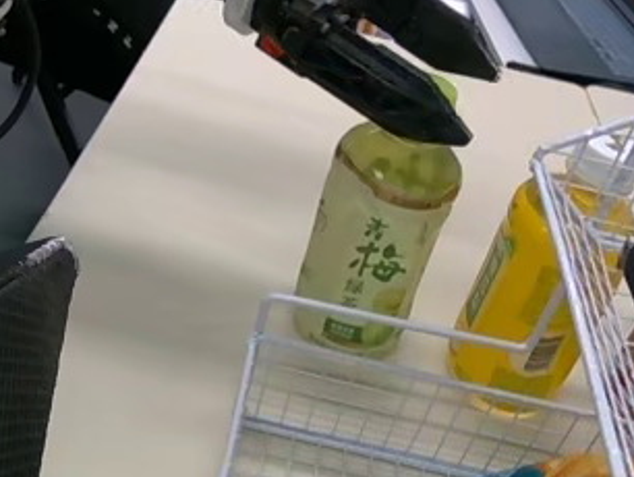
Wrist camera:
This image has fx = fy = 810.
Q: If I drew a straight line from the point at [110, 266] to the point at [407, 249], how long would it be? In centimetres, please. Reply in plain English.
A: approx 16.2cm
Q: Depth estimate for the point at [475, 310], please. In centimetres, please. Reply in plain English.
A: Close to 40.3cm.
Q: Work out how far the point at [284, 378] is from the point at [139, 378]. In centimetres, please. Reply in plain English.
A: Close to 7.0cm.
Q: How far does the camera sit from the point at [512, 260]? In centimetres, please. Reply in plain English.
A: Approximately 37.0cm.
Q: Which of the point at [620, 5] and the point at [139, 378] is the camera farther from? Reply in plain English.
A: The point at [620, 5] is farther.
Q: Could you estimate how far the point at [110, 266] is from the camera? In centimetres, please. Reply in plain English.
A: It's roughly 43.1cm from the lens.
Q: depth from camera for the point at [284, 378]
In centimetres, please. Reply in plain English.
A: About 40.0cm from the camera.
